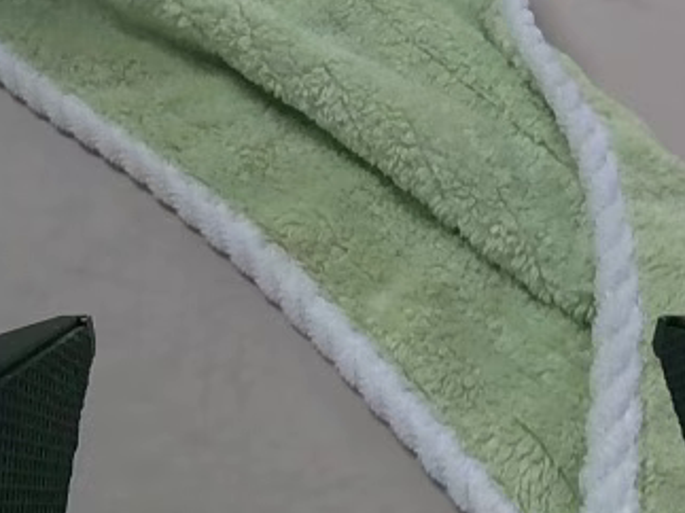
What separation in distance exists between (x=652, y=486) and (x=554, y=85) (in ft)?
0.361

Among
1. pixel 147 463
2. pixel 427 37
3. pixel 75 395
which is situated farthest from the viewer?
pixel 427 37

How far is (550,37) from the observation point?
276 millimetres

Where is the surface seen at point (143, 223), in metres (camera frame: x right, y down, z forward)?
(-0.049, -0.008, 0.204)

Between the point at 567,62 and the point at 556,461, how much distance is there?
0.131 m

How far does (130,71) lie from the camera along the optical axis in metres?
0.225

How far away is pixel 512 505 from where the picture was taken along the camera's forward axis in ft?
0.559

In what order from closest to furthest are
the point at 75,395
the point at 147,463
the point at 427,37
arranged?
the point at 75,395 → the point at 147,463 → the point at 427,37

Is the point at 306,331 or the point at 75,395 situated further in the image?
the point at 306,331

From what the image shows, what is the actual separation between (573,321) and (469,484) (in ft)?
0.155

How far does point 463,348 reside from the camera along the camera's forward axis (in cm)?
18.8

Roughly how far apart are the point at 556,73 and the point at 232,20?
9.0 centimetres

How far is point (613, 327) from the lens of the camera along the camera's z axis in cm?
18.7

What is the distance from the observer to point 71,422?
0.094 m

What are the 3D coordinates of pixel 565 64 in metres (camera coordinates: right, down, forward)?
(0.065, -0.057, 0.251)

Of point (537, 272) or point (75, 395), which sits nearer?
point (75, 395)

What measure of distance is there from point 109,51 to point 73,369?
154 millimetres

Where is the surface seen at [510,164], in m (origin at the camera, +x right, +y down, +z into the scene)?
(0.041, -0.023, 0.210)

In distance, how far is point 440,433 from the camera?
0.178m

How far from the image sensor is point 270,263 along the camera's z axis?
19.8 centimetres

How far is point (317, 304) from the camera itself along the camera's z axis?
193 millimetres

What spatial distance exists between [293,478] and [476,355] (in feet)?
0.159

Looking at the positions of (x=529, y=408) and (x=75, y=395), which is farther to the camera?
(x=529, y=408)
